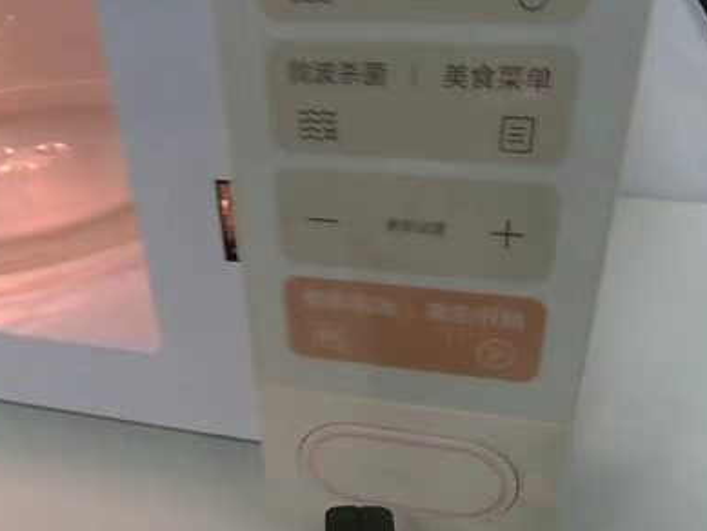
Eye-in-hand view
Operator: What distance separates the point at (224, 382) from the button seen at (409, 470)? Use centimeters. Format: JSON
Robot: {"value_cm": 6.3}
Operator: Calculate the distance from the point at (288, 519) to the orange key seen at (409, 328). Use centimeters. Format: JSON
Robot: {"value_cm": 9.3}
Operator: Let me know the depth of the point at (702, 522). Use centimeters. Format: JSON
Robot: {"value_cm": 22.1}
Operator: Can you measure the point at (398, 46) to the point at (629, 399)? Use centimeters. Format: JSON
Robot: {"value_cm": 19.0}
Operator: What's the camera depth reading for the button seen at (409, 470)? Use centimeters. Format: JSON
Robot: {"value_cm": 18.9}
Operator: What depth would a depth sensor at the camera report for the orange key seen at (409, 328)? Use centimeters. Format: JSON
Robot: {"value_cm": 16.7}
Operator: Of the point at (159, 273) and the point at (288, 519), which lies nearer to the camera? Format: JSON
Robot: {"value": "point at (159, 273)"}
